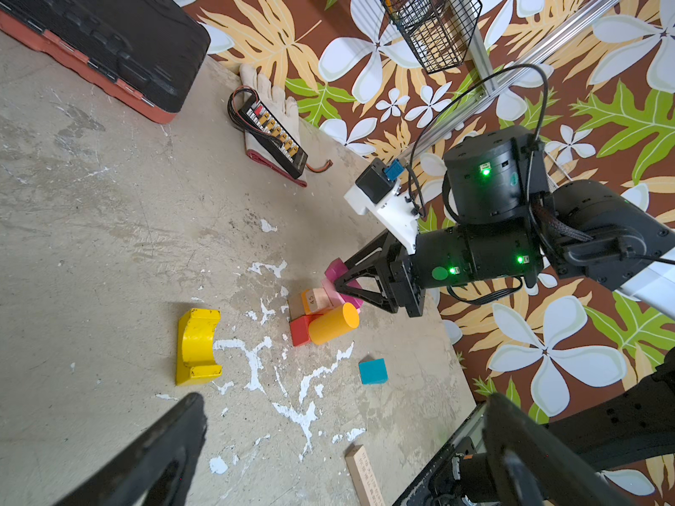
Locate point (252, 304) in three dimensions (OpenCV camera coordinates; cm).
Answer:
(-10.2, 5.9, 34.8)

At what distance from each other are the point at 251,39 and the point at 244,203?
34.4 centimetres

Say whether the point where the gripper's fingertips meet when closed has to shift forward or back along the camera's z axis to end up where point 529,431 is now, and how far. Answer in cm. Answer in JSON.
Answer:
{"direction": "back", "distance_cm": 2.0}

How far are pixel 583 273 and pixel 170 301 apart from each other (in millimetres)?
364

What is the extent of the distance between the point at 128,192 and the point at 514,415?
359 millimetres

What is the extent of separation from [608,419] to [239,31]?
80.3 centimetres

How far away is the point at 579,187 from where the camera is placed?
0.255m

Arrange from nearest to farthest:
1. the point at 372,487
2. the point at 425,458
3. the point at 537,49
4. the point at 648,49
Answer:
the point at 372,487
the point at 425,458
the point at 648,49
the point at 537,49

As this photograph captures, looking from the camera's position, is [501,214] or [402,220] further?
[402,220]

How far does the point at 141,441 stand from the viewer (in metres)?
0.071

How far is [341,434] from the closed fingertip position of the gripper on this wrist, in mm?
316

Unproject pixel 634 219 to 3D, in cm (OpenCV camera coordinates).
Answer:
(22.8, -2.4, 21.0)

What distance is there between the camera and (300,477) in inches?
11.84

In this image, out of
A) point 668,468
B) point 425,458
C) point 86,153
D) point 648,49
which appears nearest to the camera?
point 86,153

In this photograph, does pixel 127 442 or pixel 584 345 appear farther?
pixel 584 345

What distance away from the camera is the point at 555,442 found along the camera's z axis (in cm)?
7.0

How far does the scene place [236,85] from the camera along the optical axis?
532 mm

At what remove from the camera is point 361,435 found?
385 millimetres

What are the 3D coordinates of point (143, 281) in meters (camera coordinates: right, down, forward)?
(-0.182, 0.024, 0.271)

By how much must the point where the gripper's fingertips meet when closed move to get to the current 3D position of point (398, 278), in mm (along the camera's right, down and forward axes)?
(59, -26, 188)

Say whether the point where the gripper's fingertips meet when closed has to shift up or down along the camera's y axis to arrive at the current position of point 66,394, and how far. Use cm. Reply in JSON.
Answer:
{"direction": "down", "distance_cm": 4.3}

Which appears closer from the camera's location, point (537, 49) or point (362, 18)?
point (362, 18)

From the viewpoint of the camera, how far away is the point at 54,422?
0.638ft

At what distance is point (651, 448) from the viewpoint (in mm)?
313

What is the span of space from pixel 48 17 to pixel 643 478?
1108 mm

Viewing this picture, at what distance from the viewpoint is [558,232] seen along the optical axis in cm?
22.1

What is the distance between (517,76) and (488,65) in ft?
0.487
